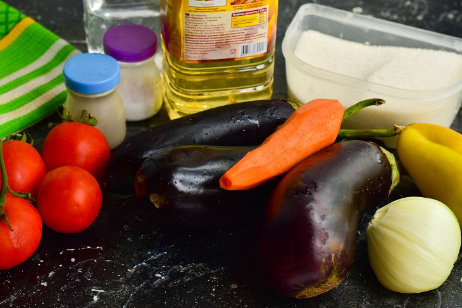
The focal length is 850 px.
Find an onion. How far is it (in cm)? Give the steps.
Pixel: (412, 244)
Edge pixels: (391, 289), (434, 199)
Size in the image = sqrt((434 - 391)**2 + (289 - 199)**2) = 100 px
True size ~ 6.9 cm
Distance = focal length * true size / size in the image = 850 * 6.9 / 100 = 58.6 cm
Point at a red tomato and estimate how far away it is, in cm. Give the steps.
Pixel: (76, 147)
Edge pixels: (43, 142), (109, 154)
Size in the image = sqrt((109 - 43)**2 + (154 - 142)**2) = 67 px
True size ~ 5.1 cm
Distance = focal length * true size / size in the image = 850 * 5.1 / 67 = 64.7 cm
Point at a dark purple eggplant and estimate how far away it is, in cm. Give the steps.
Pixel: (195, 134)
Edge pixels: (106, 168), (292, 103)
Size in the image = sqrt((292 - 106)**2 + (168 - 103)**2) = 197 px
True size ~ 15.3 cm
Distance = focal length * true size / size in the image = 850 * 15.3 / 197 = 66.0 cm
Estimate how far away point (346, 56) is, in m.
0.76
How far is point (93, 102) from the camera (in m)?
0.69
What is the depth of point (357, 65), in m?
0.74
